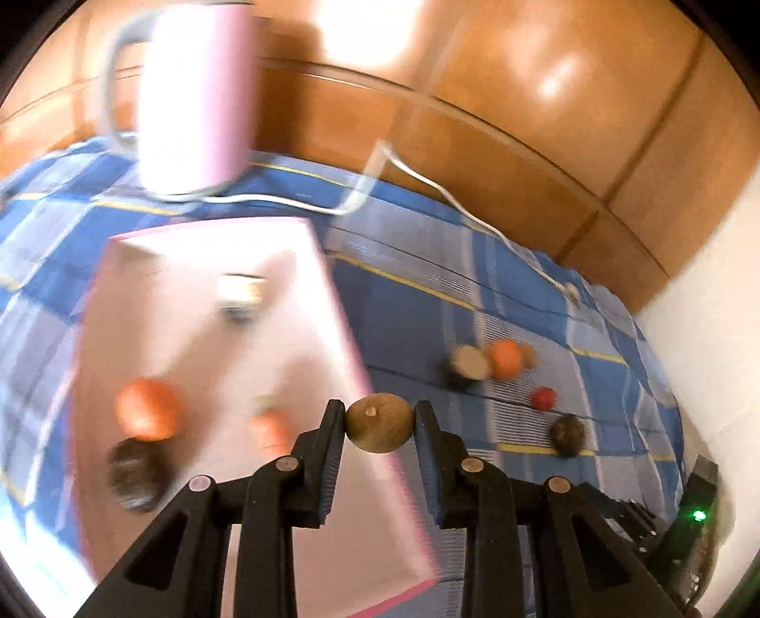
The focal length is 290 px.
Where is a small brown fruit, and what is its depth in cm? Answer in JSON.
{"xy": [378, 422], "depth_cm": 10.9}
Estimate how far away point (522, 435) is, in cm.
23.3
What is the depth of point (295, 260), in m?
0.247
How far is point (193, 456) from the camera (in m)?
0.136
